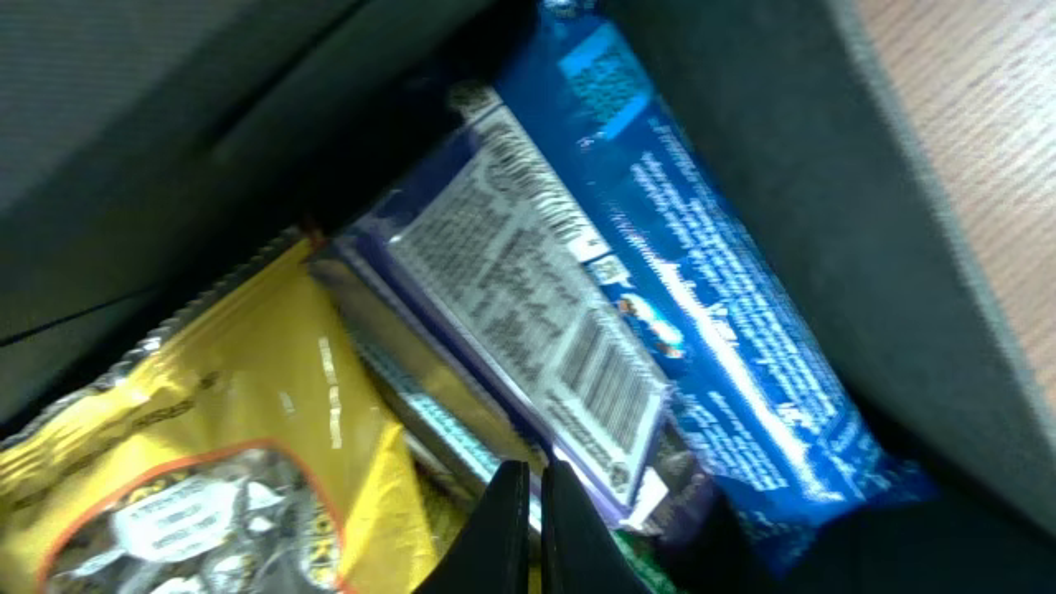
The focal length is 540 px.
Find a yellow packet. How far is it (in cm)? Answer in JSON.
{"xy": [210, 477], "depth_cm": 10.1}
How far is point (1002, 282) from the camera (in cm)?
18.9
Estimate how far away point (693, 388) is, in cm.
12.9
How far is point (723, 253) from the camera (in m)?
0.12
